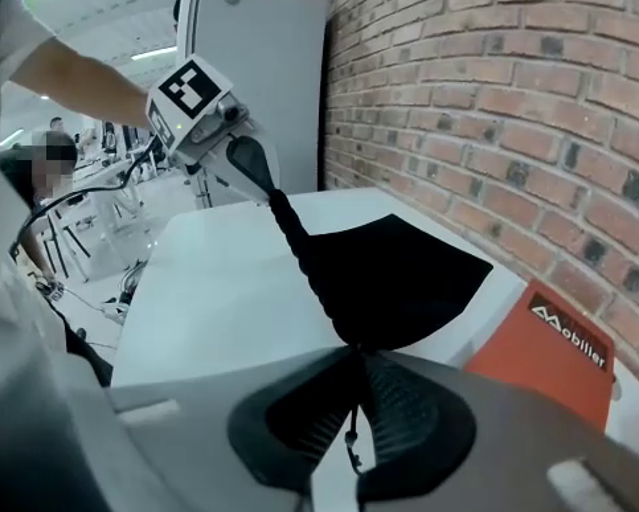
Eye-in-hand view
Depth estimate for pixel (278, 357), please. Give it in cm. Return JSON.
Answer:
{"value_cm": 18.8}
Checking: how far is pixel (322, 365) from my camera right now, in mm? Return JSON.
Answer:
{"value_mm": 88}
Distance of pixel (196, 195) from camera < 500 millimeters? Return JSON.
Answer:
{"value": false}
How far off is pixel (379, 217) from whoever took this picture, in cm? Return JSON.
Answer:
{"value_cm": 43.4}
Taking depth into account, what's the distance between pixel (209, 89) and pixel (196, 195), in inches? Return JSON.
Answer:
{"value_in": 27.4}
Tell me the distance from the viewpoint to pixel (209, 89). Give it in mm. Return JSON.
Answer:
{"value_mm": 170}
